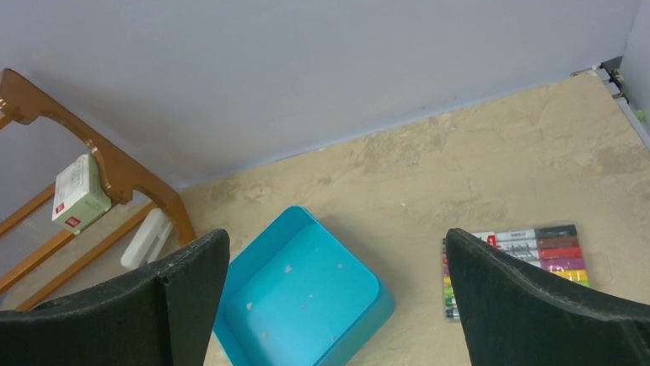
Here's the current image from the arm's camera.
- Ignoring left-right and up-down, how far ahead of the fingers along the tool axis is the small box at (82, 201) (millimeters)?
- around 190 millimeters
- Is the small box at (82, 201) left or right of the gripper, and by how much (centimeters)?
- 31.1 centimeters left
